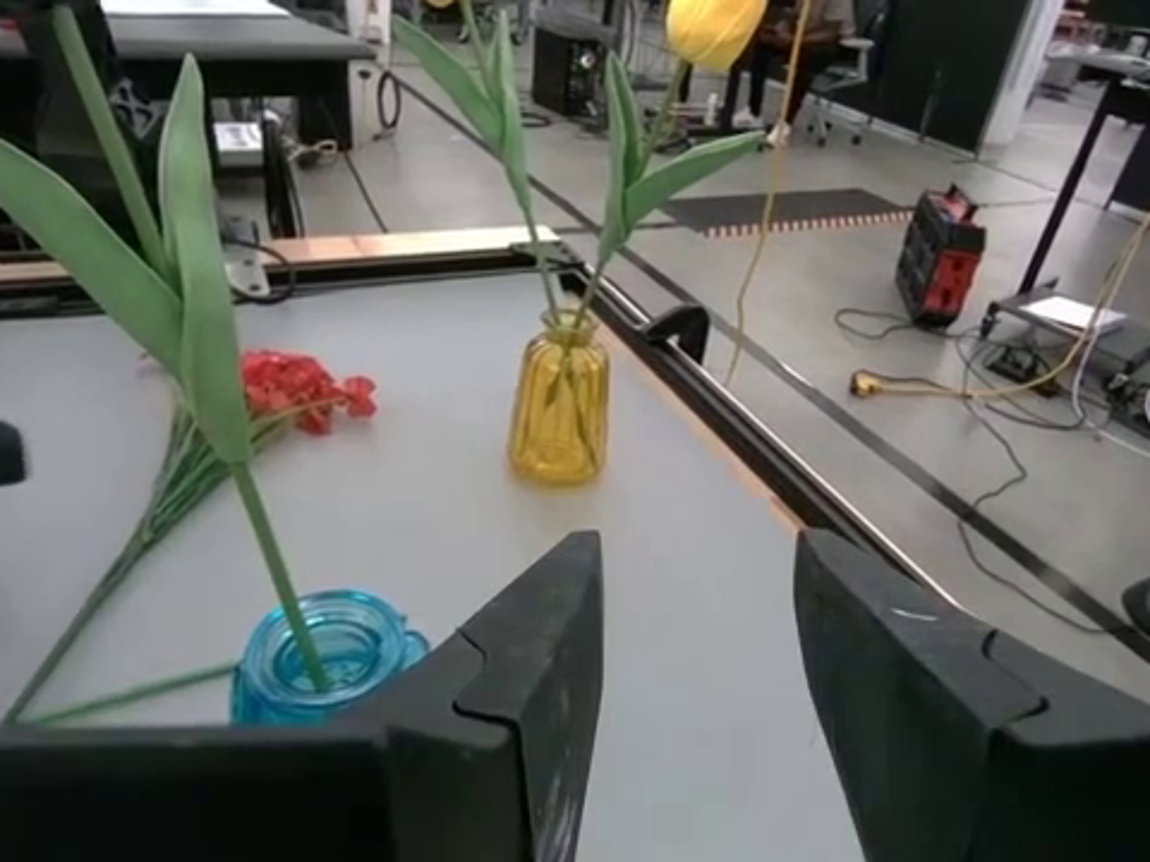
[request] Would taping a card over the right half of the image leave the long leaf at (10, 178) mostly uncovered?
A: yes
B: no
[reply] A
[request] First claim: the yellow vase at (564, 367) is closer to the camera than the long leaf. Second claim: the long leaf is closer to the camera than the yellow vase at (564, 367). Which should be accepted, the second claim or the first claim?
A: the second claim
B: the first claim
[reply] A
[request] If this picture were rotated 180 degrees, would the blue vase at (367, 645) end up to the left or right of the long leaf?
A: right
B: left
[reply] B
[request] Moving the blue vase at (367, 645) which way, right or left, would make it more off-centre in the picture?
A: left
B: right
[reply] A
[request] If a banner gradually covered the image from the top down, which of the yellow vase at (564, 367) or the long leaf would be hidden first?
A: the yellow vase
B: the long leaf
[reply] B
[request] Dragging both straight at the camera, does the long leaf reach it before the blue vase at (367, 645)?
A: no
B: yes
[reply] B
